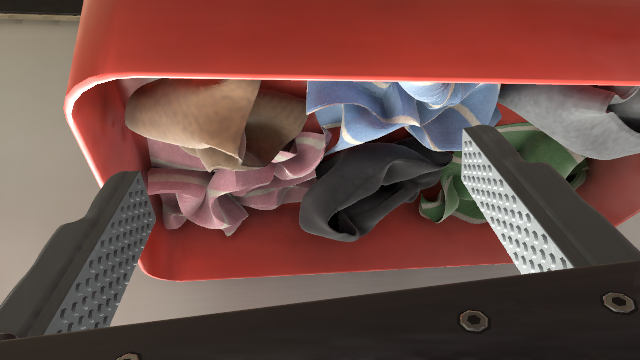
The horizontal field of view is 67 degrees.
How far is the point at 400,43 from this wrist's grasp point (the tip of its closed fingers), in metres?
0.111

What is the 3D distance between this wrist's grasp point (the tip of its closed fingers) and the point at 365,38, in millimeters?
105

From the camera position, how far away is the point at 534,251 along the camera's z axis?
113mm

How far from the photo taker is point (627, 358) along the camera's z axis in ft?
0.201

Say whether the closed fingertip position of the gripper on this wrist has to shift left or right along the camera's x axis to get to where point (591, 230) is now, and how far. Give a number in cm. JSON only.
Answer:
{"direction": "right", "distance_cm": 6.3}

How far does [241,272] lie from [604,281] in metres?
0.405

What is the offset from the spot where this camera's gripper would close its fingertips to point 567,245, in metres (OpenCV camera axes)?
(0.057, 0.015, -0.062)

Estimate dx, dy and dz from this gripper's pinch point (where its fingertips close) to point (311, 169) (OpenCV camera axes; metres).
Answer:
(-0.001, -0.006, 0.217)

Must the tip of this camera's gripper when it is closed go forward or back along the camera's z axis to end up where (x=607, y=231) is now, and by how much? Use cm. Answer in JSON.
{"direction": "back", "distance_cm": 6.1}

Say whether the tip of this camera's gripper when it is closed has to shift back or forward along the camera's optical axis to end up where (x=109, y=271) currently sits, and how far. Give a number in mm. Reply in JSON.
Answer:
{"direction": "back", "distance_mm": 36}

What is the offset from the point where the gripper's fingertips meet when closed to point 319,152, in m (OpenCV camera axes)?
(0.005, -0.019, 0.208)

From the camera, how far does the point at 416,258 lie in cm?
48.8

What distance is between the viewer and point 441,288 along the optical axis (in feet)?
0.250

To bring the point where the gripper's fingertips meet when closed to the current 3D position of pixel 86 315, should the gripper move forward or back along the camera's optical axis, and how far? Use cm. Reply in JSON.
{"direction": "back", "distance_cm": 4.9}

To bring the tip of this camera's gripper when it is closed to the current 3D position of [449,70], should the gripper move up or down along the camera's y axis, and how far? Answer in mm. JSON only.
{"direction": "up", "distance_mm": 51}

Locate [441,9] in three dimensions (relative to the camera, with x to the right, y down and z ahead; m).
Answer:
(0.065, -0.091, 0.259)

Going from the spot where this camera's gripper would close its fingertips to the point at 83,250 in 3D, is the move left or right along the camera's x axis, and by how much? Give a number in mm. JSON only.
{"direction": "left", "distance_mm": 54}

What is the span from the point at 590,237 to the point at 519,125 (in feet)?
1.112

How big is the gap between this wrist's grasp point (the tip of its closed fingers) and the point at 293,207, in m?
0.335

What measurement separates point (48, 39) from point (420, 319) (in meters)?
0.708
